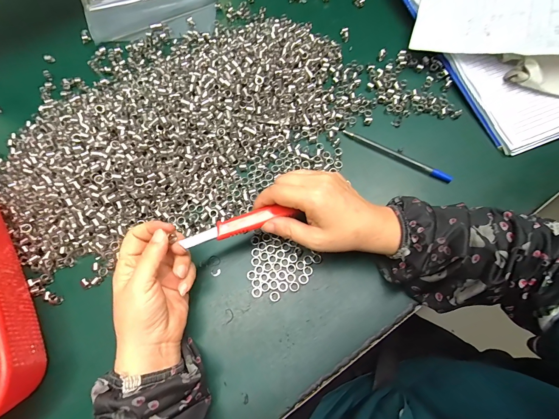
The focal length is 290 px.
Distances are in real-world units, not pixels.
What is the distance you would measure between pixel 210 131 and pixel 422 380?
1.141 feet

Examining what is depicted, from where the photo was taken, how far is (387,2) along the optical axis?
442 millimetres

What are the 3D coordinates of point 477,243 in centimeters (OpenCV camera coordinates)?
(17.6, 3.0, 25.4)

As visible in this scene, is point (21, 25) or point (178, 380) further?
point (21, 25)

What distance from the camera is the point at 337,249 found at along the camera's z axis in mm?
258

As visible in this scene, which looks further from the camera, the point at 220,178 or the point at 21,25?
the point at 21,25

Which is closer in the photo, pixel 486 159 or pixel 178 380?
pixel 178 380

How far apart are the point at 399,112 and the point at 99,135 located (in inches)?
14.95

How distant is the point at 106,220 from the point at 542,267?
1.430 ft

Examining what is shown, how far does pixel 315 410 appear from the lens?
424 mm

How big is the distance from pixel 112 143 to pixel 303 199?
0.795 feet

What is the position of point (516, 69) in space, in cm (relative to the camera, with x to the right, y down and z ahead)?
(30.0, -17.8, 36.2)

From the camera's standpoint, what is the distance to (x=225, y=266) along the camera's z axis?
32.5cm

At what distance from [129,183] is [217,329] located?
193 mm

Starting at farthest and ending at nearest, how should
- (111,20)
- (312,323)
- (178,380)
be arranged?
(111,20), (312,323), (178,380)

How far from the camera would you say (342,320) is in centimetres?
30.4

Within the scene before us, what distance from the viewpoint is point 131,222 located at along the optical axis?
1.088 feet

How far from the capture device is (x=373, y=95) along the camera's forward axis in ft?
1.291

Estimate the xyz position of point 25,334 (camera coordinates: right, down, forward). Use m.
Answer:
(-0.253, 0.124, 0.284)

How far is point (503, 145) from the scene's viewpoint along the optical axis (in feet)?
1.162

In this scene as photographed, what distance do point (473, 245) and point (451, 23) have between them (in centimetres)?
33.5

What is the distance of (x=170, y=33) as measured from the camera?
0.450 meters

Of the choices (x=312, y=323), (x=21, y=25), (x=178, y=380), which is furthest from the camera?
(x=21, y=25)
